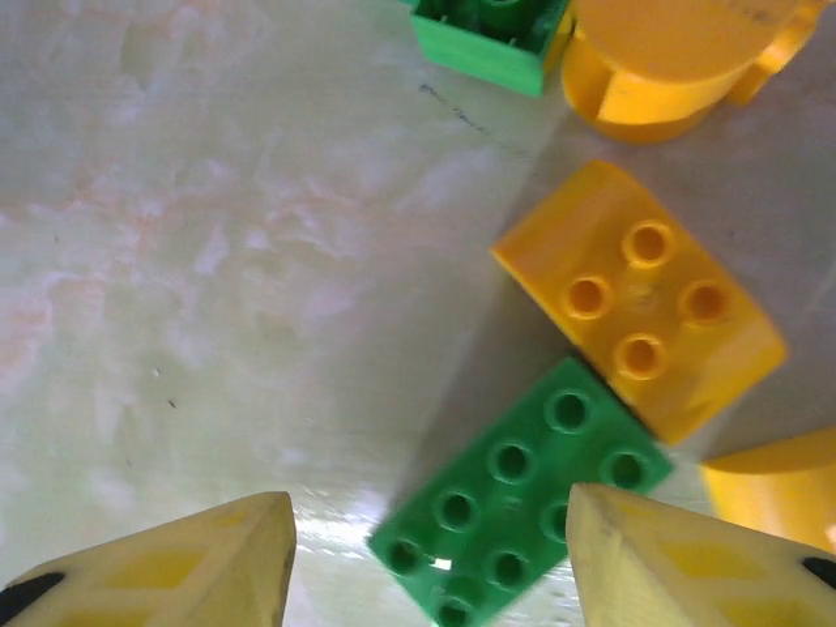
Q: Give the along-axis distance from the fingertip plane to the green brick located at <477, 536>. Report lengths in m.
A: 0.010 m
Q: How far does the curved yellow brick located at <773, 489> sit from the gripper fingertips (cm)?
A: 7.1 cm
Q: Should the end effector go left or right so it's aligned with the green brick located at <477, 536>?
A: right
